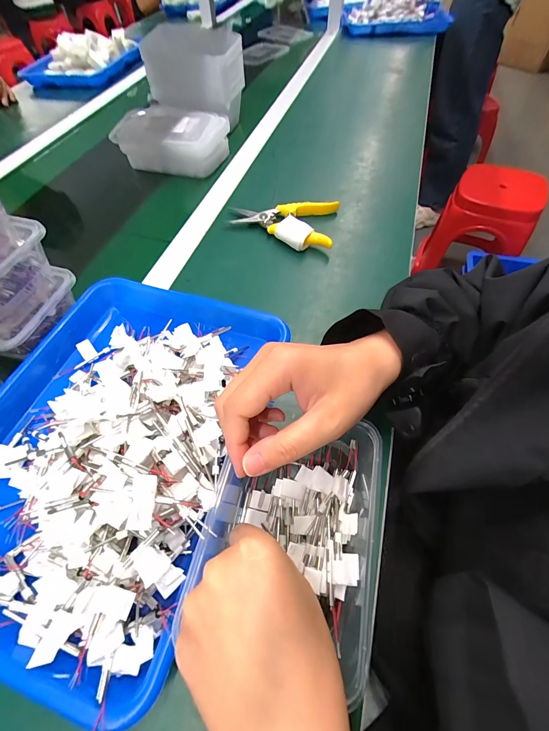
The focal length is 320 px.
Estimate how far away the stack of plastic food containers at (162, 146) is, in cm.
56.9
